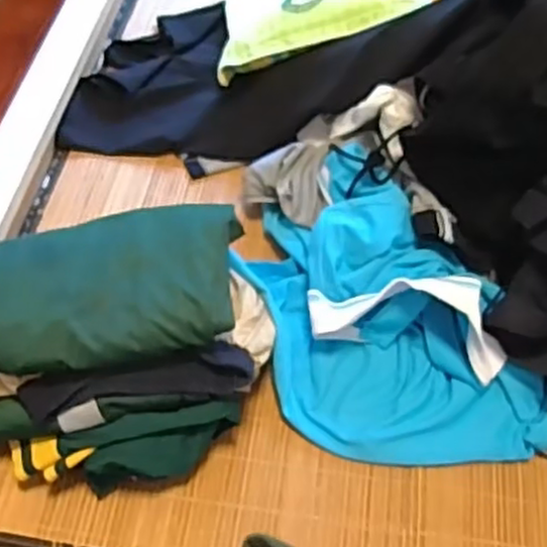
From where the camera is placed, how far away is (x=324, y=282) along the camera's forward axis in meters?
0.786

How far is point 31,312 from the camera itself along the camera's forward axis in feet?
2.089

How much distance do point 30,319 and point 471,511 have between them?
1.534ft

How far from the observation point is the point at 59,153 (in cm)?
95.6

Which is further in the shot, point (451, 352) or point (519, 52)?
point (451, 352)

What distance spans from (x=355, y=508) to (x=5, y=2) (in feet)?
5.094

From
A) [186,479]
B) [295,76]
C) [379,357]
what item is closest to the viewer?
[186,479]

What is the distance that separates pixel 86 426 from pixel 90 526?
10.5 centimetres

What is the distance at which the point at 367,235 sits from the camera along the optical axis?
0.780 m

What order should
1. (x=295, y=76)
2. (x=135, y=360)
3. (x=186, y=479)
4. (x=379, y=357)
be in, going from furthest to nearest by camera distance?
(x=295, y=76)
(x=379, y=357)
(x=186, y=479)
(x=135, y=360)

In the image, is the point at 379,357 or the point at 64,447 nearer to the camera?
the point at 64,447

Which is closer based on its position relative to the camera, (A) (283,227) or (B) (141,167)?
(A) (283,227)

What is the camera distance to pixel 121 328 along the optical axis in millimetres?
643

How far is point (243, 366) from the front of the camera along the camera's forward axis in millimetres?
688

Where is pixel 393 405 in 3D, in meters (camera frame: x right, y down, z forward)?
(0.132, 0.145, 0.778)

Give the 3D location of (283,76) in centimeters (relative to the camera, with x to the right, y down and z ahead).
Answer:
(1.3, -24.8, 93.9)

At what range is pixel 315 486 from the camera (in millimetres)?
727

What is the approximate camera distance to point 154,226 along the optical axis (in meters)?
0.720

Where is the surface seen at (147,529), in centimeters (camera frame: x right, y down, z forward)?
(-12.4, 25.1, 69.4)

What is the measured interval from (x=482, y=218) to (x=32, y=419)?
0.512 m

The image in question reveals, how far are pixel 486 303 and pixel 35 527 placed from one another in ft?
1.699

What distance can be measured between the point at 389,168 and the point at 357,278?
0.147 meters

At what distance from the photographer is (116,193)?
36.96 inches
